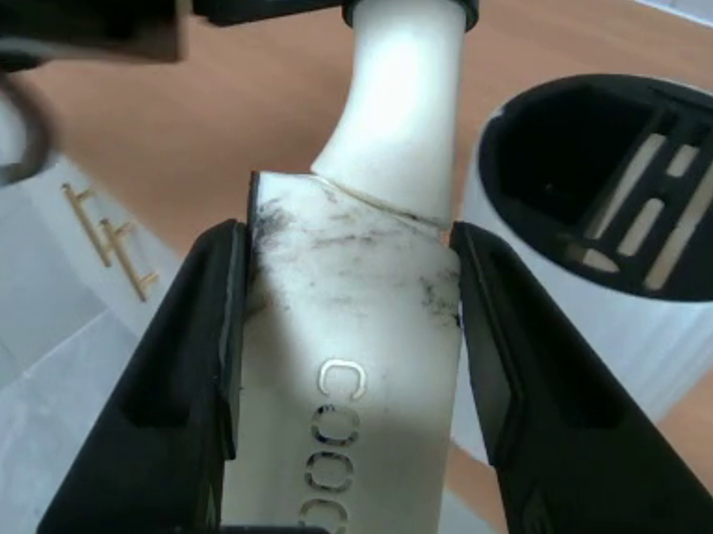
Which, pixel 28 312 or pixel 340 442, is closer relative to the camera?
pixel 340 442

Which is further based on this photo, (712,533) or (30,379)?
(30,379)

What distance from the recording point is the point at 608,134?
319mm

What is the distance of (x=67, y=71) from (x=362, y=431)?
0.750 m

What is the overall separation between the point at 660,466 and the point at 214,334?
6.5cm

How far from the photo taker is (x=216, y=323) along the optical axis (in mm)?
99

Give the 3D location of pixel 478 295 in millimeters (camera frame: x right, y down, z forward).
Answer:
(22, 5, 115)

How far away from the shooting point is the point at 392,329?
123mm

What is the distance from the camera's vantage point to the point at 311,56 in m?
0.713

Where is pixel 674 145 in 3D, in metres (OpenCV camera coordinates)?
(0.152, -0.059, 0.302)

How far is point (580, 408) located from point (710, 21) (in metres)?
0.771

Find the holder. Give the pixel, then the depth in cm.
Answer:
(661,338), 26.1 cm

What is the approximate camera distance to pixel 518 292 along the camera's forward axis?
0.113 metres

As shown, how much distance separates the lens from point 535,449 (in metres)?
0.085

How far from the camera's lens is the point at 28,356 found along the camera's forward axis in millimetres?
1285

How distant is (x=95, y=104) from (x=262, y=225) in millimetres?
643

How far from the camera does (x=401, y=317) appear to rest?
0.124 metres

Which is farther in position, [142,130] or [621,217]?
[142,130]
